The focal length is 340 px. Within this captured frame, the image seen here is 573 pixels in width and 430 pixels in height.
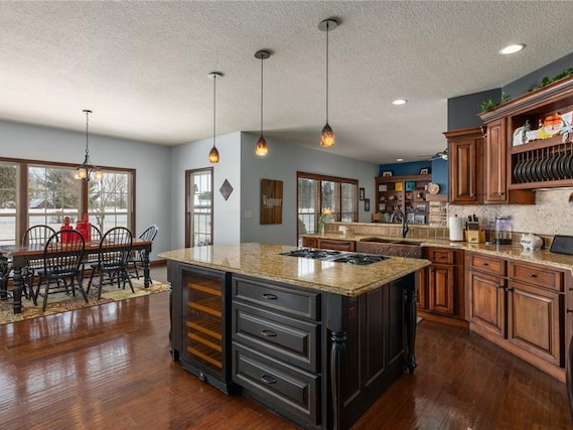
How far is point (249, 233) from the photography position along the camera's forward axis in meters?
6.00

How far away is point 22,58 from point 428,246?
14.6ft

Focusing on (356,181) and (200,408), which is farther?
(356,181)

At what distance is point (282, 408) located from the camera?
80.7 inches

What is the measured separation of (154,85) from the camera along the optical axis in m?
3.62

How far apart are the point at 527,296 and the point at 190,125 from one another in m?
4.86

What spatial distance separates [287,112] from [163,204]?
3.86 meters

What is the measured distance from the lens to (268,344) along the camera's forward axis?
2099 millimetres

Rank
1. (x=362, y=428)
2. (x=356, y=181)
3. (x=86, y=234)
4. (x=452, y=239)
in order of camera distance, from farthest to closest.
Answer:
(x=356, y=181), (x=86, y=234), (x=452, y=239), (x=362, y=428)

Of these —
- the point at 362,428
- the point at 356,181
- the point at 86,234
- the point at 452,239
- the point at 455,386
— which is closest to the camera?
the point at 362,428

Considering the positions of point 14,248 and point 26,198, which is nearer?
point 14,248

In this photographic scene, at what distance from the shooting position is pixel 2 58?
2.94 m

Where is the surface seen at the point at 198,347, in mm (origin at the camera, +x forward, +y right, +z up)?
(2554, -673, -1019)

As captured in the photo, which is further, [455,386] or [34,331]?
[34,331]

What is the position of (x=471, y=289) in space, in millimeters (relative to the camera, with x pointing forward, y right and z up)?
(3447, 1869, -753)

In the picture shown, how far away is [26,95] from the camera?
3.90 metres

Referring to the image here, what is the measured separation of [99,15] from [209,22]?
30.1 inches

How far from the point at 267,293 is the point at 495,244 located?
111 inches

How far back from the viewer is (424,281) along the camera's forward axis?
3.89m

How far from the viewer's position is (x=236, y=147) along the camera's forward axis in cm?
587

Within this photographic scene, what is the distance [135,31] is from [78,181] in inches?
174

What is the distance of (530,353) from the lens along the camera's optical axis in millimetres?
2808

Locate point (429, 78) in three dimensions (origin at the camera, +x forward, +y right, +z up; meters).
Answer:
(3.51, 1.47, 1.41)
